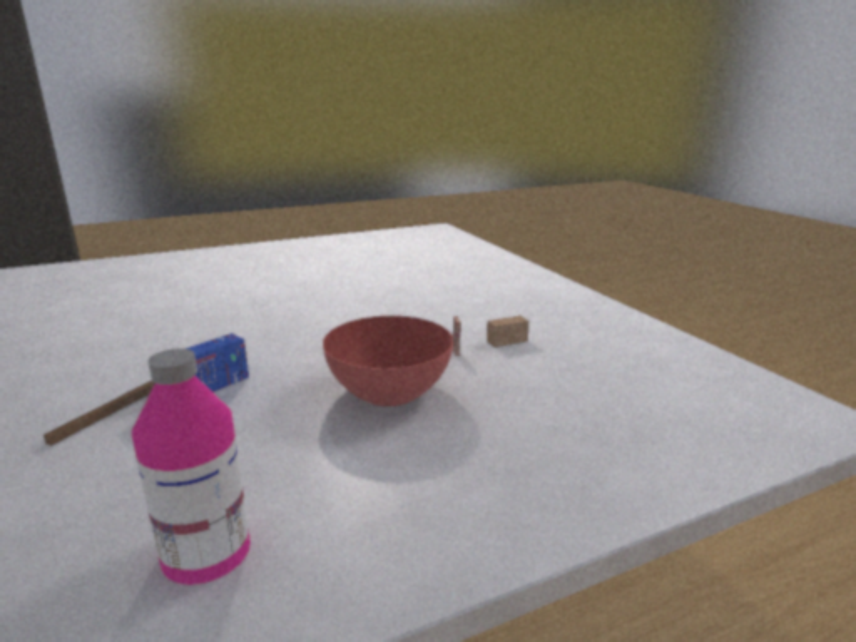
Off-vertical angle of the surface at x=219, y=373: 0 deg
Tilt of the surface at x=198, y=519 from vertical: 0 deg
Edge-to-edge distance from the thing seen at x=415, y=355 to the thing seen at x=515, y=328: 4.5 inches
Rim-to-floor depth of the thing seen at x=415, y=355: 2.6 inches
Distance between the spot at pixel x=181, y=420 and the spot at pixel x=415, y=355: 15.2 inches
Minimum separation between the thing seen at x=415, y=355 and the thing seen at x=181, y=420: 7.2 inches
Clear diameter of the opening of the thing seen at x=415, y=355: 5.9 inches
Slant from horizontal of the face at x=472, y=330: 0 deg
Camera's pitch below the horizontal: 22 deg
